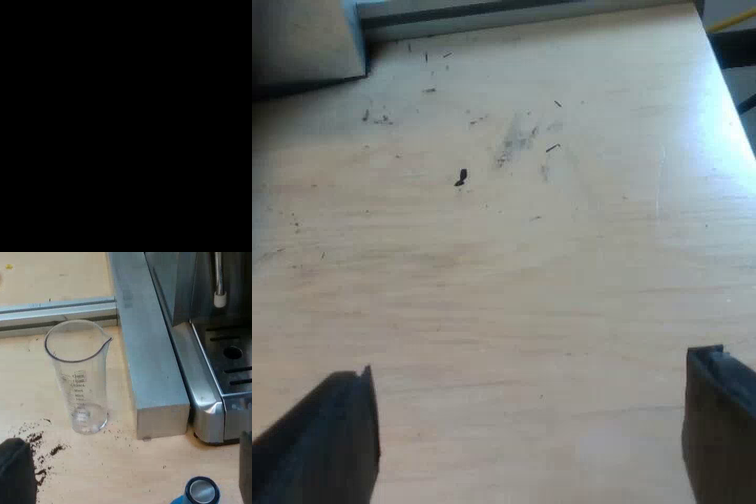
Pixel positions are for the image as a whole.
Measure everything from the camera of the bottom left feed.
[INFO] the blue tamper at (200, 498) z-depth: 24.5 centimetres
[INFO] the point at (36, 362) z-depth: 45.7 centimetres
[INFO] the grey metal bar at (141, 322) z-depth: 42.5 centimetres
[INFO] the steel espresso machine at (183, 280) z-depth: 38.1 centimetres
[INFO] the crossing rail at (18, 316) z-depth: 47.7 centimetres
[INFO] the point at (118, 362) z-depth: 45.4 centimetres
